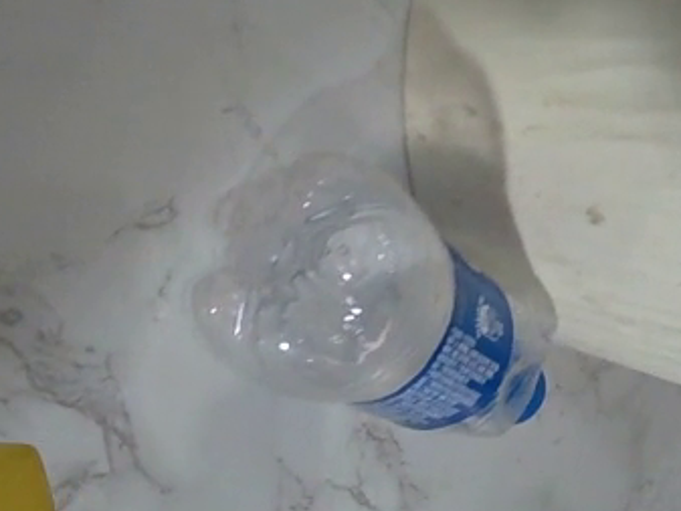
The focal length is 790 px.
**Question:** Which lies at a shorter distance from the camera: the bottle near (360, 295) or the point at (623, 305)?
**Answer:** The bottle near (360, 295) is closer to the camera.

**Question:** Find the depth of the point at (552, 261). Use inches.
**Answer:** The depth is 10.0 inches.

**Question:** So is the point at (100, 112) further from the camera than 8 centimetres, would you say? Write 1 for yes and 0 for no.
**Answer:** 1

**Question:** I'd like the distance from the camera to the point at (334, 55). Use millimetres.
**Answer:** It's 246 millimetres away.

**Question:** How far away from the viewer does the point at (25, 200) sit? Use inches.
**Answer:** About 7.1 inches from the camera.

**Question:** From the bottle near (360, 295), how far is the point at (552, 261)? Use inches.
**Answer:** The distance is about 3.7 inches.

